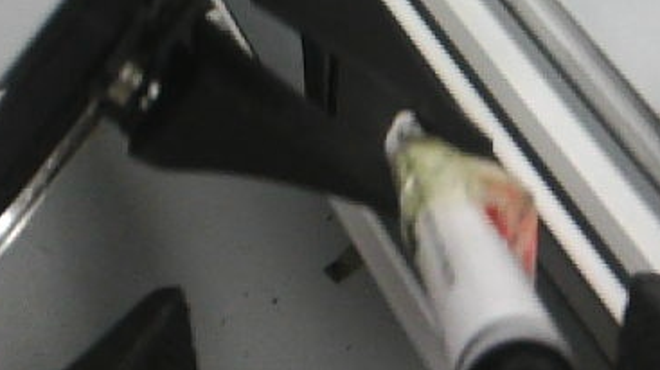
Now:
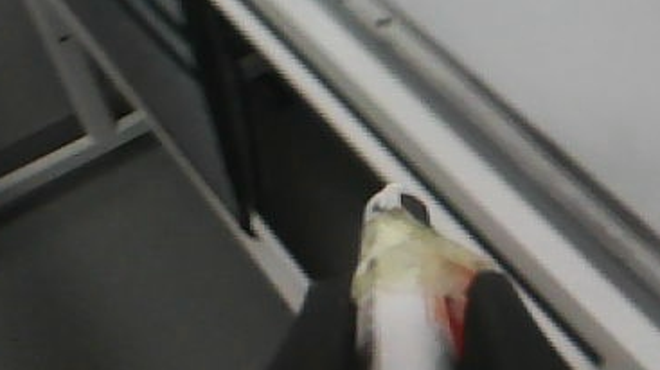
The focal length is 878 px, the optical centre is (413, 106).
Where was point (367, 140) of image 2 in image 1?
[469, 86]
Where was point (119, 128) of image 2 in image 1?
hidden
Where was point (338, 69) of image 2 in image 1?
[457, 17]
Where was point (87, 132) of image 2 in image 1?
hidden
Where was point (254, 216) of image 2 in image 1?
hidden
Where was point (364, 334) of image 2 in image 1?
on the gripper
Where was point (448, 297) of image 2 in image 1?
moved
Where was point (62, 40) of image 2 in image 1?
out of view
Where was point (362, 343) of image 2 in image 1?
on the gripper
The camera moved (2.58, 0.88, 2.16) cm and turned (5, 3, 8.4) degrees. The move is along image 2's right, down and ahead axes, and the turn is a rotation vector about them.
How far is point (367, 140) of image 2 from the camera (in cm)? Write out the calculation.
In image 1: (469, 86)
Lens distortion: small
With the camera's turn undone = (469, 86) rotated by (-5, -3, -8.4) degrees = (425, 158)
Disparity in x = 425 − 367 = 58 px
Pixels from centre = 425 − 413 = 12 px
Depth = (focal length × move right − pixels from centre × move ahead) ÷ disparity = (878 × 2.58 − 12 × 2.16) ÷ 58 = (2265.24 − 25.92) ÷ 58 = 2239.32 ÷ 58 = 38.6 cm
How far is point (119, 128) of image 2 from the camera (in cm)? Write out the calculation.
In image 1: hidden, so can't triangulate
Depth ≈ 123.2 cm
